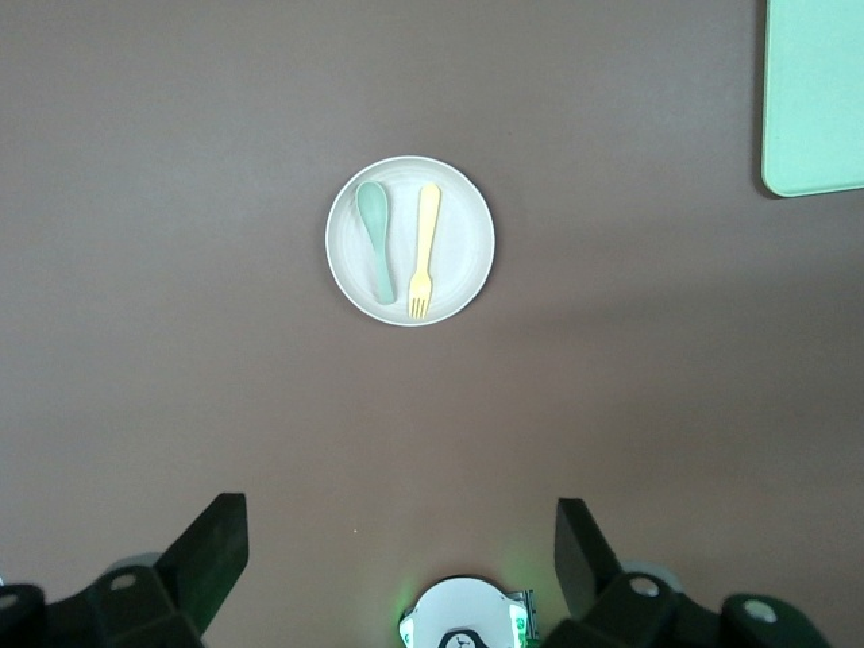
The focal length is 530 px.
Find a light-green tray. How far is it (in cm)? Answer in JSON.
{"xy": [814, 39], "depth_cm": 58.1}
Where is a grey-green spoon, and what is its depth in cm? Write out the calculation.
Location: (373, 208)
Edge pixels: (367, 181), (394, 299)
Apparent span = sqrt((394 - 367)^2 + (299 - 181)^2) = 121 px
Real span: about 14.4 cm
Distance from the camera = focal length * real span / apparent span = 530 * 14.4 / 121 = 63.1 cm
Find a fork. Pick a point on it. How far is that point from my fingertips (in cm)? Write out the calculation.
Where the fingertips would meet: pixel (403, 527), depth: about 16.4 cm
Fork: pixel (429, 195), depth: about 62.0 cm
Ahead = object depth - fingertip depth = 62.0 - 16.4 = 45.6 cm
Right of the fingertips: about 0.3 cm
Down from the fingertips: about -22.2 cm
Straight-line distance = sqrt(ahead^2 + right^2 + down^2) = sqrt(45.6^2 + 0.3^2 + (-22.2)^2) = 50.7 cm
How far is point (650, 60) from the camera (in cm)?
59.1
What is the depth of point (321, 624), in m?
0.771
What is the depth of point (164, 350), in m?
0.671
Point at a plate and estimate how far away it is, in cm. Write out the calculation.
Location: (463, 243)
Edge pixels: (410, 157), (410, 326)
Apparent span = 326 - 157 = 169 px
Real span: about 20.2 cm
Distance from the camera = focal length * real span / apparent span = 530 * 20.2 / 169 = 63.3 cm
